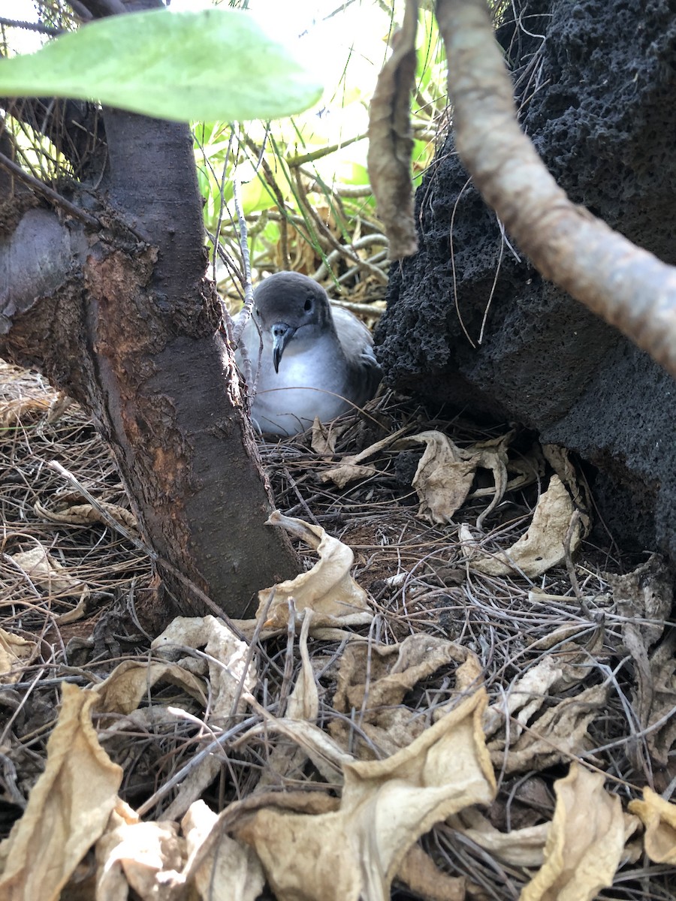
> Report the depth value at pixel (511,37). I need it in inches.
22.0 in
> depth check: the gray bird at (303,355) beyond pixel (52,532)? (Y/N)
Y
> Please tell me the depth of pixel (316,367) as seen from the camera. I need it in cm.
75.3 cm
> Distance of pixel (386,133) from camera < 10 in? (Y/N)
N
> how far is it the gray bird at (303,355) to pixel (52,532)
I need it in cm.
23.3 cm
